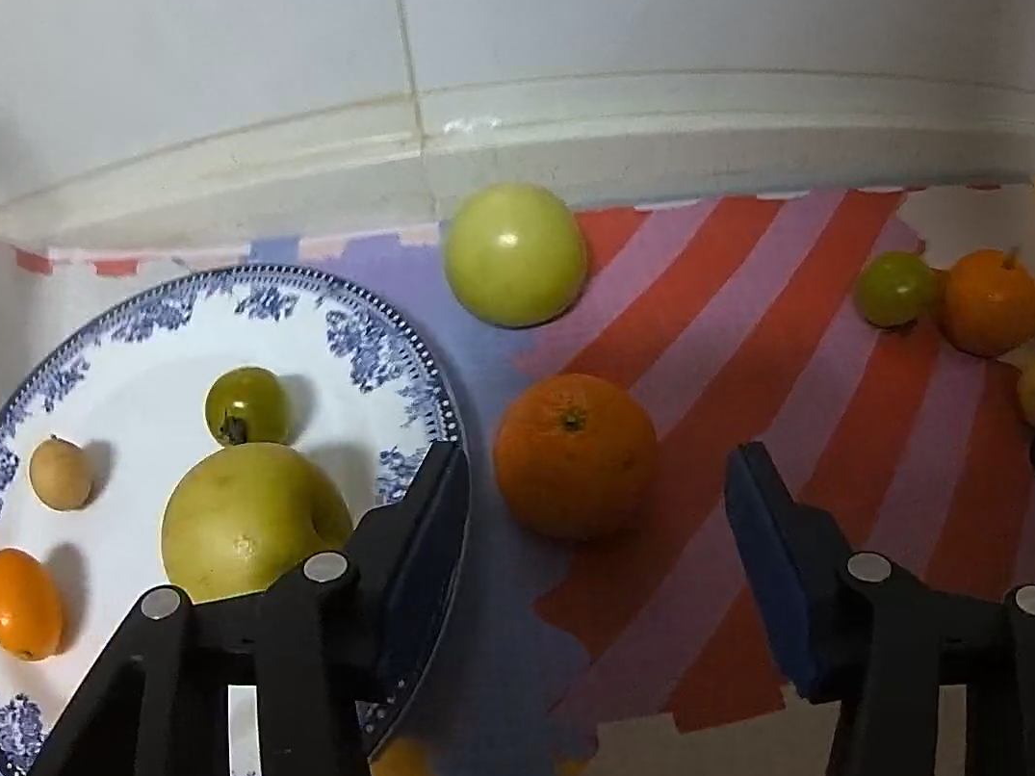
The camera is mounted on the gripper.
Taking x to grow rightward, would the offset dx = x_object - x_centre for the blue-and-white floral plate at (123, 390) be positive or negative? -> negative
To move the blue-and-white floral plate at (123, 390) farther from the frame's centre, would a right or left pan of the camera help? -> right
